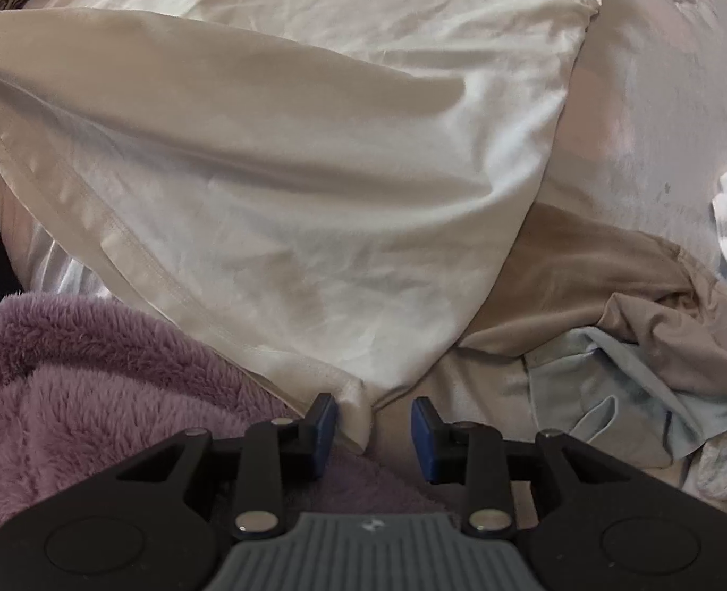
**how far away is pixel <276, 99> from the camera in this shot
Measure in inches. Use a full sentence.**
The distance between the lens and pixel <276, 99> is 7.2 inches.

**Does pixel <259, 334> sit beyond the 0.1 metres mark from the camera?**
Yes.

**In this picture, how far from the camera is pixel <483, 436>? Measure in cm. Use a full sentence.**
The distance between the lens and pixel <483, 436> is 8.8 centimetres.

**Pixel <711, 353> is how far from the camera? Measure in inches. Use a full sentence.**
The depth of pixel <711, 353> is 5.2 inches.

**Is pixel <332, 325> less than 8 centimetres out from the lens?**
No.

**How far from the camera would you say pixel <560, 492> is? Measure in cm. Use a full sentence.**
The estimated depth of pixel <560, 492> from the camera is 5.9 centimetres.

